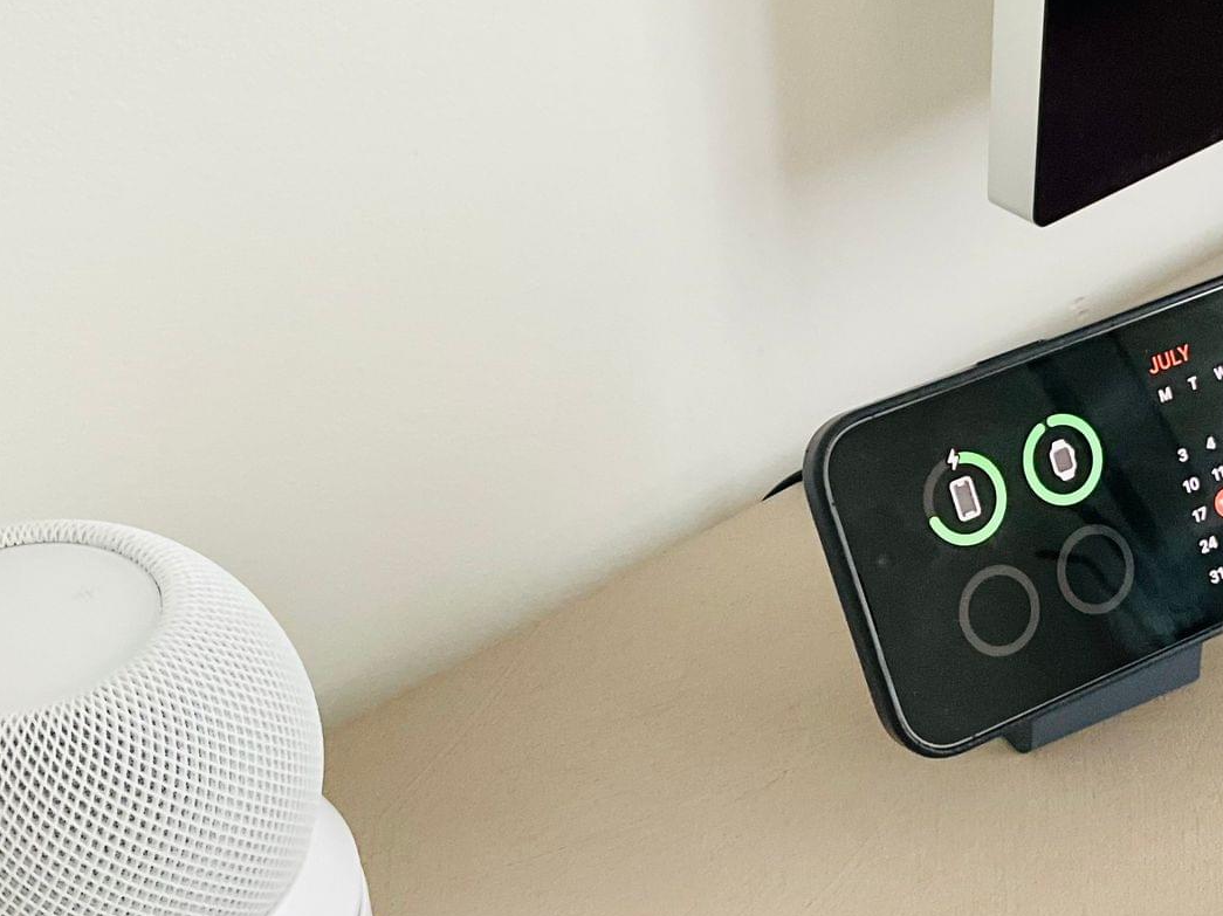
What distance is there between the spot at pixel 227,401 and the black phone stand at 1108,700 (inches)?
Around 8.4 inches, point to point.
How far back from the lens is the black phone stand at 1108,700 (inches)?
I'd say 23.4 inches.
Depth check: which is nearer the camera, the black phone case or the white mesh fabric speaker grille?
The white mesh fabric speaker grille is nearer.
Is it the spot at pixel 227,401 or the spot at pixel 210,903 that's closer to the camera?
The spot at pixel 210,903, I think.
